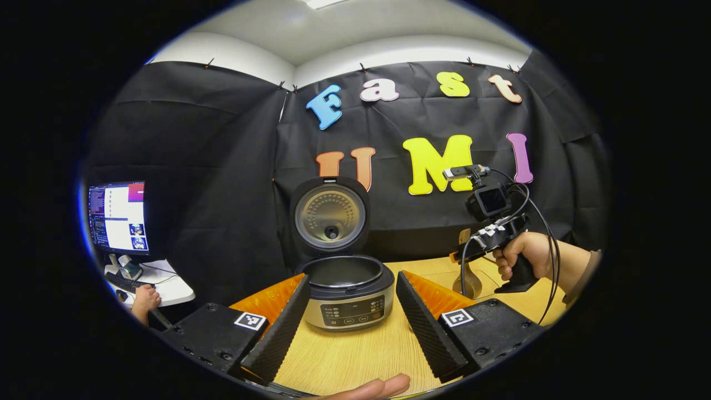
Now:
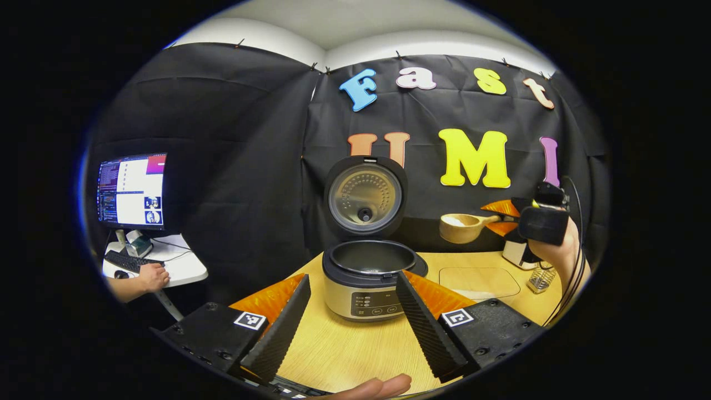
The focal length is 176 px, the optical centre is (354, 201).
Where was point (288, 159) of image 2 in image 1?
[260, 181]
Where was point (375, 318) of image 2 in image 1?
[351, 327]
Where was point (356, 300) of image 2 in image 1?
[326, 311]
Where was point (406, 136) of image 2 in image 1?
[372, 151]
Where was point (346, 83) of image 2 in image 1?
[313, 101]
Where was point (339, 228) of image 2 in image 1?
[308, 246]
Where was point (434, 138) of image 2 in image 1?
[399, 149]
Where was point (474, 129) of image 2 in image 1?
[437, 135]
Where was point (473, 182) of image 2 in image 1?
[441, 188]
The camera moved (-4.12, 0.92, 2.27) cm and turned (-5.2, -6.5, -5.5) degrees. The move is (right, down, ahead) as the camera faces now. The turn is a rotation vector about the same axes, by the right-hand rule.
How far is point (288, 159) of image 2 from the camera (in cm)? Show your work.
Match in image 1: (260, 181)
Lens distortion: too large to triangulate
Depth by eye ≈ 87.5 cm
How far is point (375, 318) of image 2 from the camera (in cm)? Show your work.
Match in image 1: (351, 327)
Lens distortion: too large to triangulate
Depth by eye ≈ 25.8 cm
